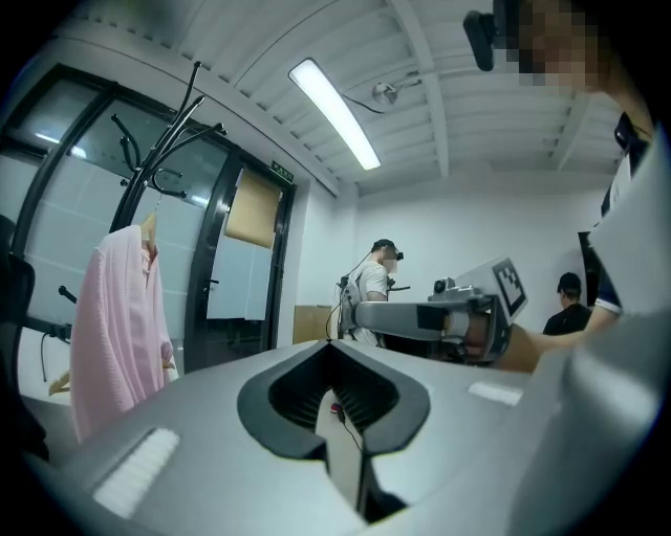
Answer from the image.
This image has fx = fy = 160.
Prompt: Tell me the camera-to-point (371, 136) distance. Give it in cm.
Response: 153 cm

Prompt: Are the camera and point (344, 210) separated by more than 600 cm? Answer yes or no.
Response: no

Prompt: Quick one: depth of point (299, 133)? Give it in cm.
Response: 155 cm

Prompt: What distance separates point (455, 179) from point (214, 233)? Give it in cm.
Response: 288 cm

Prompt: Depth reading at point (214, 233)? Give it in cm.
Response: 127 cm

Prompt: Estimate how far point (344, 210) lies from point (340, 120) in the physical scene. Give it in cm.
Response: 135 cm

